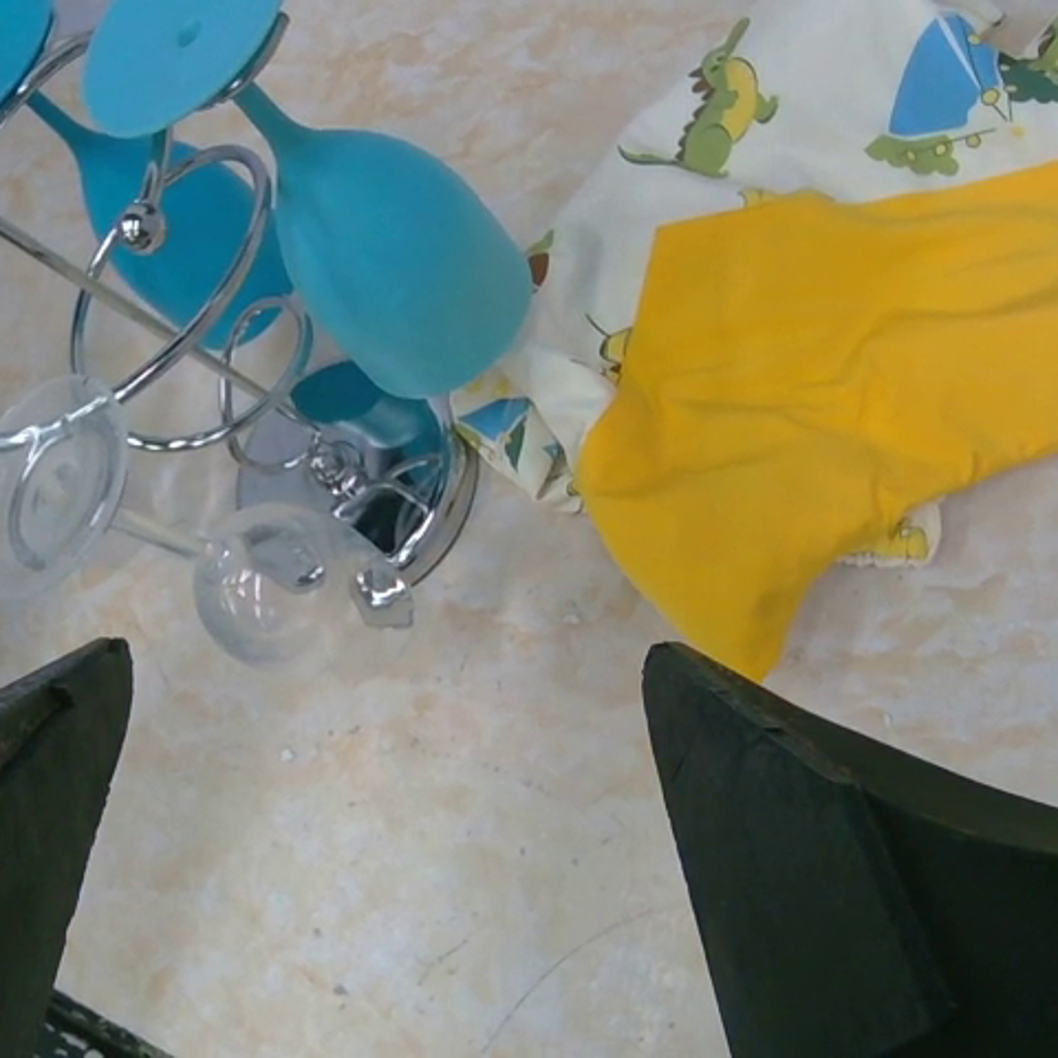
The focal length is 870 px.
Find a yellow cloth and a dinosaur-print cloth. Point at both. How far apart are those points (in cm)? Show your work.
Yellow cloth: at (838, 364), depth ≈ 35.7 cm
Dinosaur-print cloth: at (907, 104), depth ≈ 35.9 cm
Difference in the image plane ≈ 11.4 cm
Depth difference = 35.9 - 35.7 = 0.2 cm
Total distance = √(difference in the image plane² + depth difference²) = √(11.4² + 0.2²) = 11.4 cm
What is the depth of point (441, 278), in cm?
31.0
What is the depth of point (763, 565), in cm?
33.0
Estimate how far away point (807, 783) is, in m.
0.090
